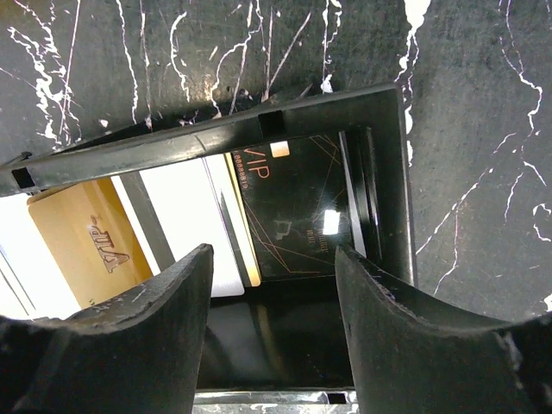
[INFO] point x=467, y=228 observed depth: 7.0 in
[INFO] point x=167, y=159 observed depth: 4.2 in
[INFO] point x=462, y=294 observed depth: 7.7 in
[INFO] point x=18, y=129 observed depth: 7.7 in
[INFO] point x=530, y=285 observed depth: 7.4 in
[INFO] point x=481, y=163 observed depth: 6.4 in
